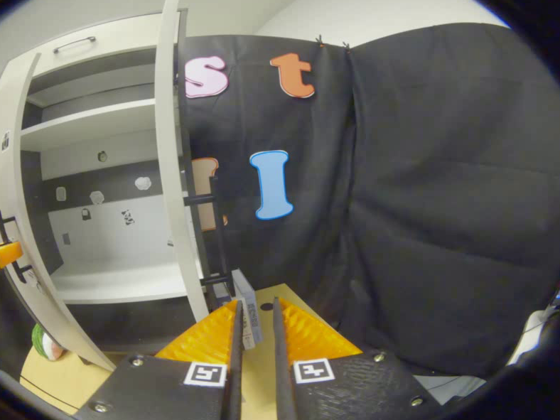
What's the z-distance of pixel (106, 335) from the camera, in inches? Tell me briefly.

18.4 inches, roughly.

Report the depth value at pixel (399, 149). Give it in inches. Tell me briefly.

I'd say 30.2 inches.

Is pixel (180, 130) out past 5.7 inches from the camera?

yes

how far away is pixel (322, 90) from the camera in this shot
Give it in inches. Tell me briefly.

It's about 34.4 inches away.

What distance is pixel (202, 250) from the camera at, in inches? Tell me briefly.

That's 16.2 inches.

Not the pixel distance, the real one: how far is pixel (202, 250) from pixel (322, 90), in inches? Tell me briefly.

That's roughly 35.4 inches.

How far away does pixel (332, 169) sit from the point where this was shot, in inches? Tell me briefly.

36.8 inches from the camera.

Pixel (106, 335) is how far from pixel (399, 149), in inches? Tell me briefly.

About 50.4 inches apart.

